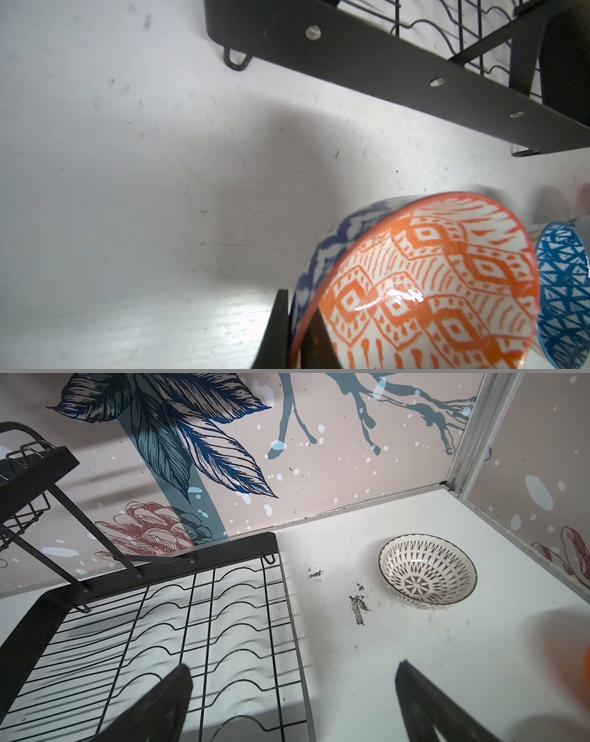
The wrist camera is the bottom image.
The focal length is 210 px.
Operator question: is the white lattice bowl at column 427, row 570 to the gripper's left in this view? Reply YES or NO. NO
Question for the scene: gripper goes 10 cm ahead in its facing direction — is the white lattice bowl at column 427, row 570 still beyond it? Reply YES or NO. YES
